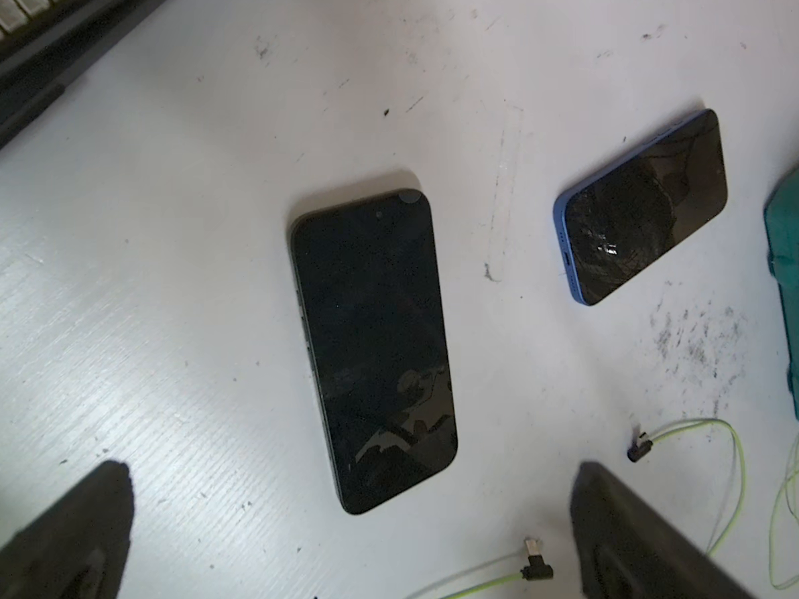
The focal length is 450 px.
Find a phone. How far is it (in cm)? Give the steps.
Position in the image: (364, 262)
Opposite edges: (356, 201), (403, 491)
Size in the image = sqrt((403 - 356)^2 + (491 - 201)^2) = 294 px
Physical size ≈ 14.5 cm
Depth = focal length * physical size / size in the image = 450 * 14.5 / 294 = 22.2 cm
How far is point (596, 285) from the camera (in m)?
0.276
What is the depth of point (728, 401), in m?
0.371
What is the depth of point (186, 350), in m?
0.188
